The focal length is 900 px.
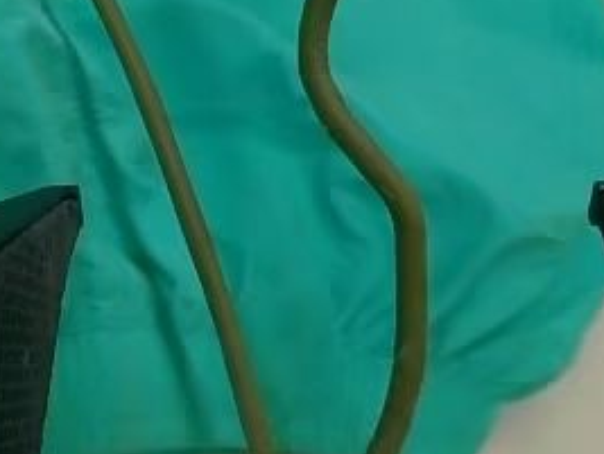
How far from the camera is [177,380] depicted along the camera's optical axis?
191 mm

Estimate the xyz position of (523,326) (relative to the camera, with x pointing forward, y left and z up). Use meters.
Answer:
(0.225, -0.054, -0.024)

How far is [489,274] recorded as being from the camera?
0.721ft

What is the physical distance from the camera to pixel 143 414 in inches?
7.30

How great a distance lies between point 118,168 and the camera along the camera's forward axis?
7.50 inches

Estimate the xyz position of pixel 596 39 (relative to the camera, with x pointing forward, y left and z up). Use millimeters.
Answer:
(285, -93, 60)

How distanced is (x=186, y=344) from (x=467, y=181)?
0.262 feet

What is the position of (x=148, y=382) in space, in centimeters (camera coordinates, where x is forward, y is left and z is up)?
(18.7, 3.2, -3.2)

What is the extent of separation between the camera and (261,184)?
0.706 feet

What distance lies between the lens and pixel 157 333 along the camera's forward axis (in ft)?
0.618

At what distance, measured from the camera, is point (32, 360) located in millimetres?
87

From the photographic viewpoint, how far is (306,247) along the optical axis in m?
0.216

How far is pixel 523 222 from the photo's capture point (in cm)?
22.0
